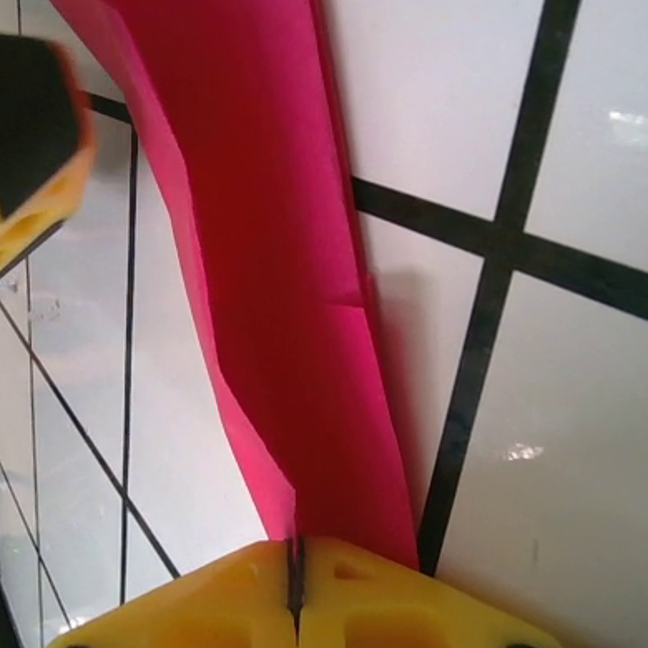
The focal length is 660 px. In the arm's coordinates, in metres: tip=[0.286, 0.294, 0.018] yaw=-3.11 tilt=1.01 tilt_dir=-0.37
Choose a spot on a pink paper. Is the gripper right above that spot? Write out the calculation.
Pink paper: pixel (196, 19)
Spot straight below the gripper: (345, 559)
Gap right in the image: about -0.012 m
Gap up in the image: about 0.077 m
Image right, in the arm's axes = (cos(yaw), sin(yaw)) = (cos(-3.11), sin(-3.11)) = (-1.000, -0.032)
Image up, in the arm's axes = (-sin(yaw), cos(yaw)) = (0.032, -1.000)
Move = gap right * image right + gap up * image up = -0.012 * (-1.000, -0.032) + 0.077 * (0.032, -1.000) = (0.014, -0.077) m
Target = tip + move = (0.286, 0.294) + (0.014, -0.077) = (0.300, 0.217) m
Distance to move = sqrt(0.014^2 + (-0.077)^2) = 0.078 m
Lined up (within 0.02 m)? 0.078 >= 0.02, so no
